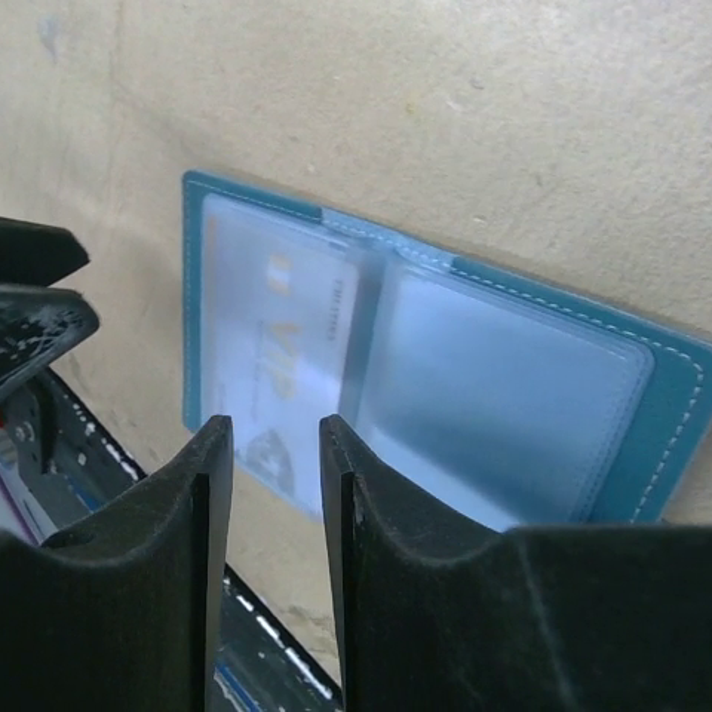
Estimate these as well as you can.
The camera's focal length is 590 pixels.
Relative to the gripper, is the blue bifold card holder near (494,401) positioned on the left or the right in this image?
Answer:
right
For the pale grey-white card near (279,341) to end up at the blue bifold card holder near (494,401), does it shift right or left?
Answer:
right
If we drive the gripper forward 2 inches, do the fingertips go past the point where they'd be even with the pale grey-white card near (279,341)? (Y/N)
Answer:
Y
